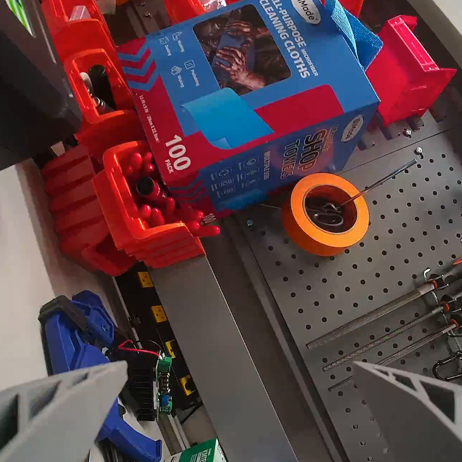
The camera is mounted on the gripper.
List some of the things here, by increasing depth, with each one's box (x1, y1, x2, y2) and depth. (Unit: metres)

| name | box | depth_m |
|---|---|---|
| red plastic bin | [93, 141, 205, 267] | 0.375 |
| red plastic bin | [366, 16, 456, 124] | 0.440 |
| orange tape roll | [283, 173, 369, 256] | 0.449 |

